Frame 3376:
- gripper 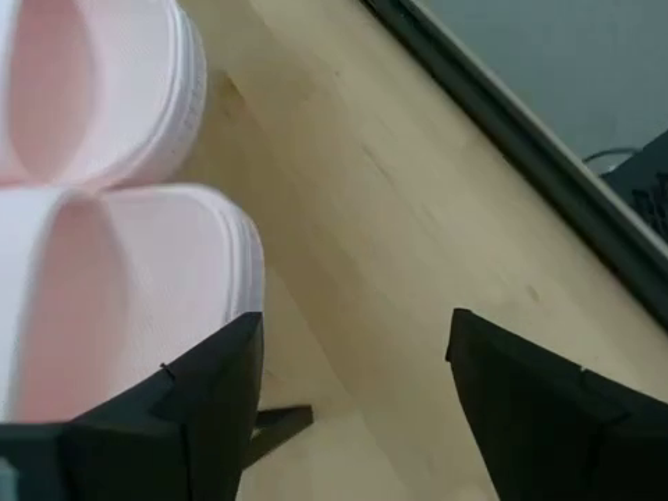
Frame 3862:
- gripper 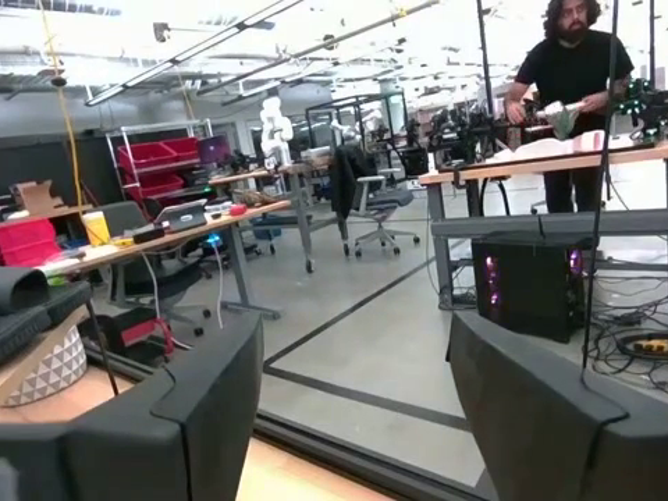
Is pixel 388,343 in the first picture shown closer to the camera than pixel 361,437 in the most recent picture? Yes
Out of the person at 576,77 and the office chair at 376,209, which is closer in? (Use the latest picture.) The person
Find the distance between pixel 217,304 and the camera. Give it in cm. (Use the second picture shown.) Approximately 352.8 cm
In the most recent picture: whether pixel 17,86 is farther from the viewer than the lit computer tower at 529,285 Yes
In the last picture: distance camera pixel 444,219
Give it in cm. Approximately 267.8 cm
